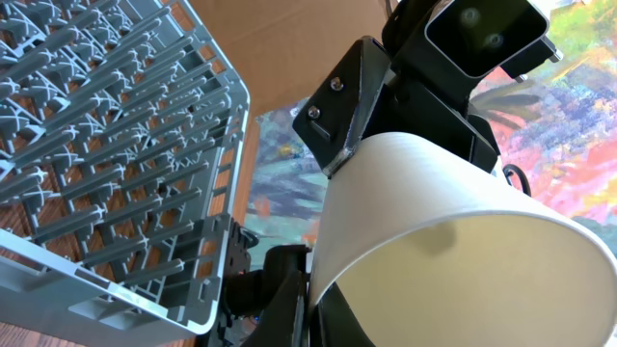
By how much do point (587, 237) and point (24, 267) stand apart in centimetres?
30.6

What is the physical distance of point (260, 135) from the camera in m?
0.933

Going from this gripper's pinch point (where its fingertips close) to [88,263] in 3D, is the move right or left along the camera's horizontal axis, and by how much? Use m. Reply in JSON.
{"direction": "left", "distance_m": 0.234}

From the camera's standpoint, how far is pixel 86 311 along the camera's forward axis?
0.272 m

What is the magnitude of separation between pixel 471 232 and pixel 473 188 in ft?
0.171

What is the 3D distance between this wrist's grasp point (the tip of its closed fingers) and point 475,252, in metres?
0.071

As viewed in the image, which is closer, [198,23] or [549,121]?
[198,23]

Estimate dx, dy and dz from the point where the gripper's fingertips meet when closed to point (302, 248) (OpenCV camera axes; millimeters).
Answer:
(-10, 75, 367)

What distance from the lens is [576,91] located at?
0.831 meters

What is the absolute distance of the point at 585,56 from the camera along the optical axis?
2.592 ft

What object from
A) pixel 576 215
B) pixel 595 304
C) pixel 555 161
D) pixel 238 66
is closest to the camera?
pixel 595 304

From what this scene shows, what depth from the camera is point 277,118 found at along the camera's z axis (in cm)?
90.4

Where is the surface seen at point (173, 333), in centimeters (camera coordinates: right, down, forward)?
(-13.8, 16.1, 31.5)

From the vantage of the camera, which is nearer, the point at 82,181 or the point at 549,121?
the point at 82,181

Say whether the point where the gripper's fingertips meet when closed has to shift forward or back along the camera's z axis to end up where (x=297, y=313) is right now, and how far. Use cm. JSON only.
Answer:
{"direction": "back", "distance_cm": 2.8}

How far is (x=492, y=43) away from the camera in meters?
0.161

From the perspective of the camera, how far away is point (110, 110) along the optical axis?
16.61 inches

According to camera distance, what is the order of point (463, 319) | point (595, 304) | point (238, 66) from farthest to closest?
point (238, 66) > point (463, 319) > point (595, 304)

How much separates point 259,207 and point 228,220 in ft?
2.039

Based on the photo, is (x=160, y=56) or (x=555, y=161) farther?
(x=555, y=161)

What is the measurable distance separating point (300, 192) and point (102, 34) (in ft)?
2.231

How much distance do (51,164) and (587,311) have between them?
43.8 centimetres

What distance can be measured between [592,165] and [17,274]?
49.96 inches

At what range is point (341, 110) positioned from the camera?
0.487 feet

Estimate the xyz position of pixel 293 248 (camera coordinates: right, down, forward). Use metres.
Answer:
(-0.023, 0.108, 0.462)

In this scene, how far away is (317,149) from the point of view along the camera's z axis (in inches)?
5.79

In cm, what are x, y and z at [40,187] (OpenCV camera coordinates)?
(-25.3, 1.2, 29.1)
